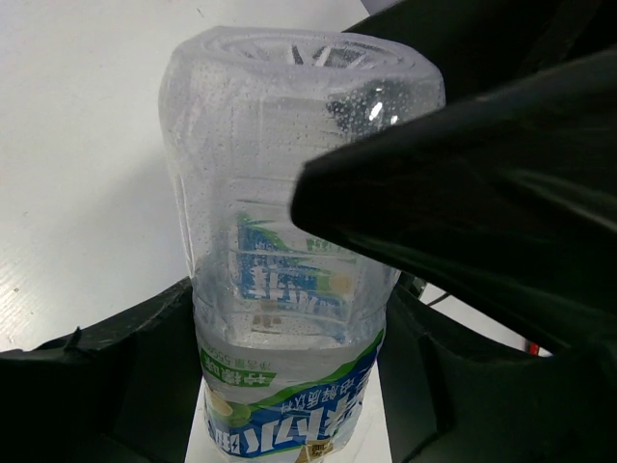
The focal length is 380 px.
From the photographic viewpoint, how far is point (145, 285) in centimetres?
36.2

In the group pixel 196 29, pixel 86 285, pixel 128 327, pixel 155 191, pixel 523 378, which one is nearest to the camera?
pixel 523 378

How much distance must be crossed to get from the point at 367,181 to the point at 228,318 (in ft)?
0.202

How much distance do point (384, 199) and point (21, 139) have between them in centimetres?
36.6

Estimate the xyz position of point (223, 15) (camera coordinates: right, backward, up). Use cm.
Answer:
(-10.0, -43.8, 25.6)

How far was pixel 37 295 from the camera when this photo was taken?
1.021 ft

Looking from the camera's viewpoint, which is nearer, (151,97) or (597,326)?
(597,326)

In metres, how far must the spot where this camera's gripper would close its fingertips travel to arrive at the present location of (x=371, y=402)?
0.444

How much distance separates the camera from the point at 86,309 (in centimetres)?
33.1

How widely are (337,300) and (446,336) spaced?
0.095ft

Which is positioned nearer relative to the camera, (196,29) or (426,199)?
(426,199)

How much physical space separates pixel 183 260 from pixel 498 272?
0.361 meters

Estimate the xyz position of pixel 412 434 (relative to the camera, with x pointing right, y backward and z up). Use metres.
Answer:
(0.024, -0.088, -0.047)

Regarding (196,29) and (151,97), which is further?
(196,29)

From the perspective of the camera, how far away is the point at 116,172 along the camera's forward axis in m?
0.356

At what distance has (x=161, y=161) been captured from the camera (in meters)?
0.382

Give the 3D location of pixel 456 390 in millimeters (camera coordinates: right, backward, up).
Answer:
(24, -61, -25)

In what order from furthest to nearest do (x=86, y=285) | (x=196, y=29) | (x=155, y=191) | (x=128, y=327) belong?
1. (x=196, y=29)
2. (x=155, y=191)
3. (x=86, y=285)
4. (x=128, y=327)

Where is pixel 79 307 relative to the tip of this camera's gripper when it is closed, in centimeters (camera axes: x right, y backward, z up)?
(-19.4, -17.9, -4.6)

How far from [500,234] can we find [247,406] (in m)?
0.087

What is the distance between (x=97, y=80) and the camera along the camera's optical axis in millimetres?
353

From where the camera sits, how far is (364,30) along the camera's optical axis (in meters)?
0.132

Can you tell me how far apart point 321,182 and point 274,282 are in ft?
0.149

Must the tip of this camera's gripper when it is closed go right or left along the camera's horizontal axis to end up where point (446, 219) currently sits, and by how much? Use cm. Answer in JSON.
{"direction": "right", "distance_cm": 2.8}

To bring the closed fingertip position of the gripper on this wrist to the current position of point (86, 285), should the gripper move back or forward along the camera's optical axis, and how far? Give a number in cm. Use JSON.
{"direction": "forward", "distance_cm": 18.4}

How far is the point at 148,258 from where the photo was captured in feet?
1.204

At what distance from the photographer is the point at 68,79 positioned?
1.113 ft
